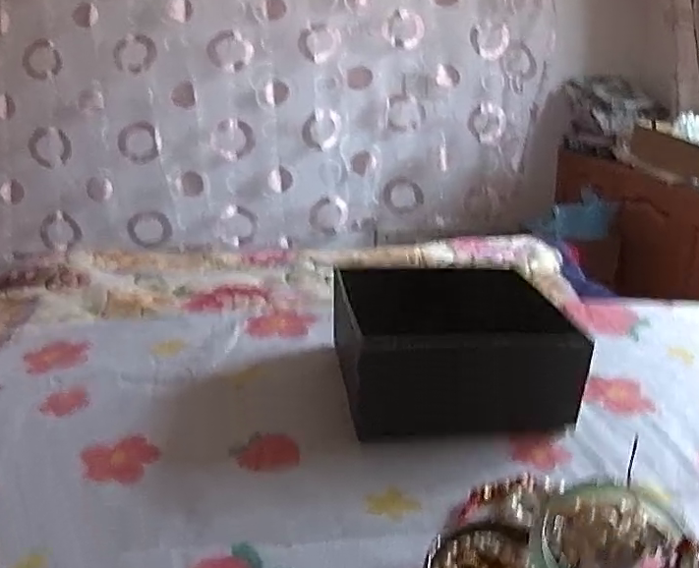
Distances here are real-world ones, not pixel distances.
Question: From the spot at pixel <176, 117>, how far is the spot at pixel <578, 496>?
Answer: 202 centimeters

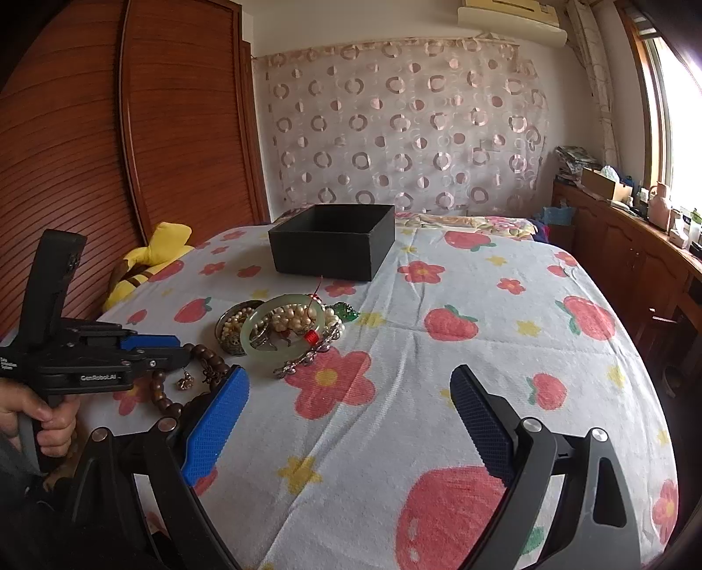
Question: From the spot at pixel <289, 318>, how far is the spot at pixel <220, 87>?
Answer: 133 centimeters

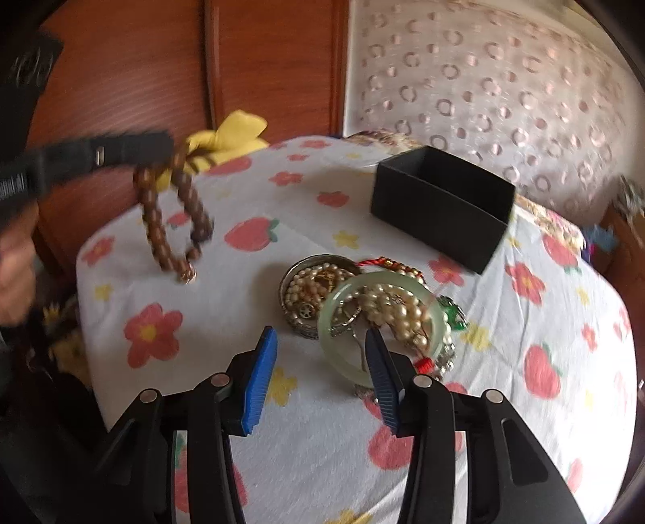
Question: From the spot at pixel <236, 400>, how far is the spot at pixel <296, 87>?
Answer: 116 centimeters

